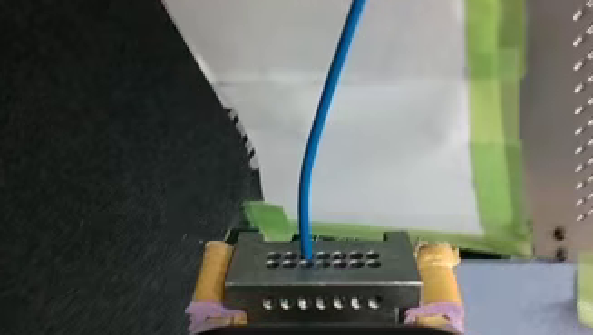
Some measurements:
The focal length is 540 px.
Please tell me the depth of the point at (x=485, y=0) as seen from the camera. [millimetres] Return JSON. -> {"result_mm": 393}
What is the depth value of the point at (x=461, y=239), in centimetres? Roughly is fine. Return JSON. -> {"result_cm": 58}
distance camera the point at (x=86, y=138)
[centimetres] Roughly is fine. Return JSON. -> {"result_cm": 47}
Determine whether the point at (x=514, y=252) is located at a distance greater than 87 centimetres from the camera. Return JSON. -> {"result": false}
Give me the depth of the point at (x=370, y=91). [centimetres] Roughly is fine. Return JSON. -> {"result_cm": 50}
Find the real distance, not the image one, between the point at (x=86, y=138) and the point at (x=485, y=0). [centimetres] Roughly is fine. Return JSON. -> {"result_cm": 33}
